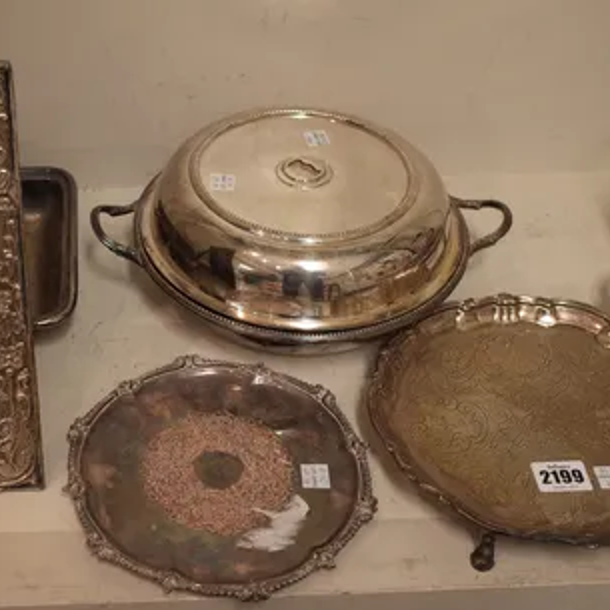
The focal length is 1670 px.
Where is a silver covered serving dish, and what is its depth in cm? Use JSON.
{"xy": [301, 229], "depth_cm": 121.2}
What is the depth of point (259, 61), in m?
1.37
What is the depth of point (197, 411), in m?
1.22
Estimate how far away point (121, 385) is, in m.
1.23
